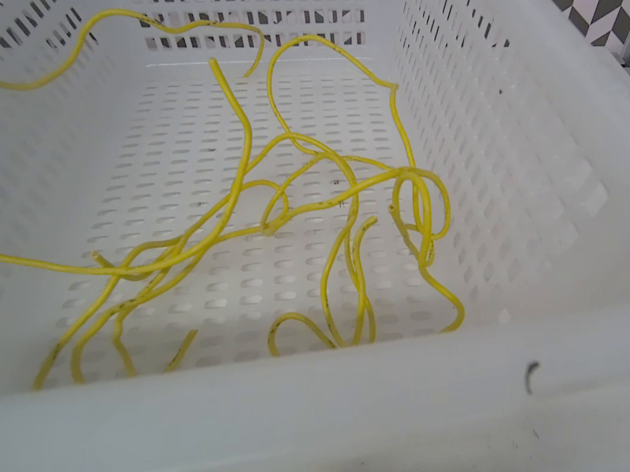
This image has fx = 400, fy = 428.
[INFO] the spot at pixel (186, 194) distance from lens (m): 0.274
[INFO] the spot at pixel (49, 190) distance from lens (m): 0.256
[INFO] the spot at pixel (82, 267) distance from lens (m): 0.230
[INFO] the spot at pixel (240, 343) distance from lens (m): 0.197
